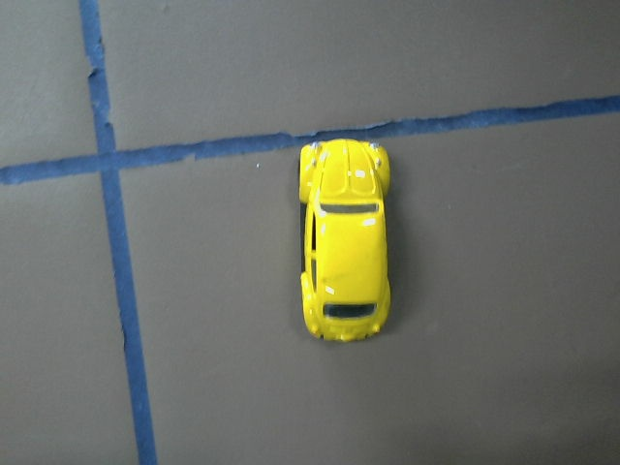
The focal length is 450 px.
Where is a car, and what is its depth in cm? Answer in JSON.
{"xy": [343, 171], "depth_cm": 22.8}
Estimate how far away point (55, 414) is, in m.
0.246
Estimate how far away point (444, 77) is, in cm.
25.6
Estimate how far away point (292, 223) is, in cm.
25.2
